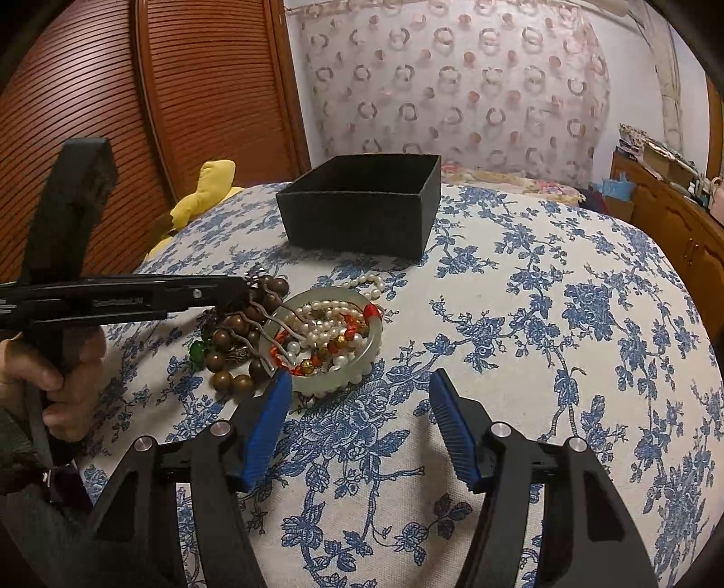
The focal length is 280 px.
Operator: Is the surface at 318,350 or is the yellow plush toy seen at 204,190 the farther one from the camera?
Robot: The yellow plush toy seen at 204,190 is the farther one.
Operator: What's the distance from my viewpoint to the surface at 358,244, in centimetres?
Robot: That's 23.2 cm.
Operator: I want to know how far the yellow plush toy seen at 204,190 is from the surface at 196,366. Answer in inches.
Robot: Roughly 24.0 in.
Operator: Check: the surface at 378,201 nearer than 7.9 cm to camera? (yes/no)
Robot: No.
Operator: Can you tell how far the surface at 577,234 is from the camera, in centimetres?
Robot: The depth is 22.7 cm.
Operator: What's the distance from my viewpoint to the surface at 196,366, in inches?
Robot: I'd say 6.6 in.
